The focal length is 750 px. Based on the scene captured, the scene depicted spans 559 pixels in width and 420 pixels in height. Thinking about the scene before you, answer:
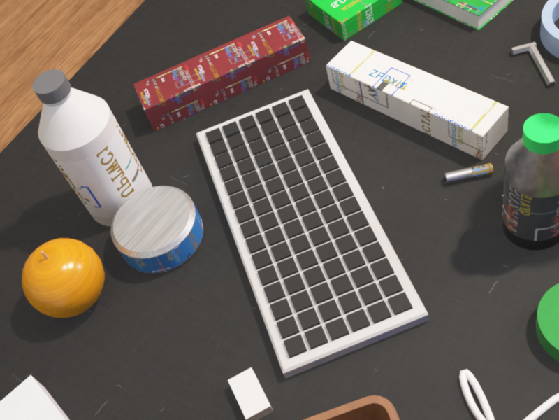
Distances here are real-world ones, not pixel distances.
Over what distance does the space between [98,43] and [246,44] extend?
1.307 metres

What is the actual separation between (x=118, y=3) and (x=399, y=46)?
147.3cm

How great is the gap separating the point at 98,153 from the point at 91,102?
0.047 metres

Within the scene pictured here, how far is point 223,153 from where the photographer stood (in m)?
0.771

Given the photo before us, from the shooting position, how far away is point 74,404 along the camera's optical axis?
0.654m

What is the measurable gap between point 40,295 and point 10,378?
0.088 meters

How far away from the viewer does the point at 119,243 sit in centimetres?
70.5

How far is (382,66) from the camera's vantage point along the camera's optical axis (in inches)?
30.40

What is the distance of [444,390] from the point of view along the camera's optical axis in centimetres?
59.4

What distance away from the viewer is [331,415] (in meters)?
0.561

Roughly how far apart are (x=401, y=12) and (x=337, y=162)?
0.799ft

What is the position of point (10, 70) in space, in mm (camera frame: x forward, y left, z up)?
(2045, 734, 381)

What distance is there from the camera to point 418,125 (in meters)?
0.751

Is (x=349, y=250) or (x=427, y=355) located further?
(x=349, y=250)

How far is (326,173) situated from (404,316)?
0.175 m

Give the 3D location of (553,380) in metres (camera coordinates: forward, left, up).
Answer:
(0.580, -0.213, -0.132)

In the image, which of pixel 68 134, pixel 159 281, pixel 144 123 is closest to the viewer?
pixel 68 134

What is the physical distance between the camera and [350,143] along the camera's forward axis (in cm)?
76.7

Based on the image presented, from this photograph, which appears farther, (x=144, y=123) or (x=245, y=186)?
(x=144, y=123)

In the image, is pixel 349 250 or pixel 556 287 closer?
pixel 556 287

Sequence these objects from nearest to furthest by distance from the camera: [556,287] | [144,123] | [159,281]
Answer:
1. [556,287]
2. [159,281]
3. [144,123]

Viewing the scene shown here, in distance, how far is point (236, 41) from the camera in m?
0.843

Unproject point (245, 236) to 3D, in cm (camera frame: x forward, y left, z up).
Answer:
(70.3, 3.2, -2.5)
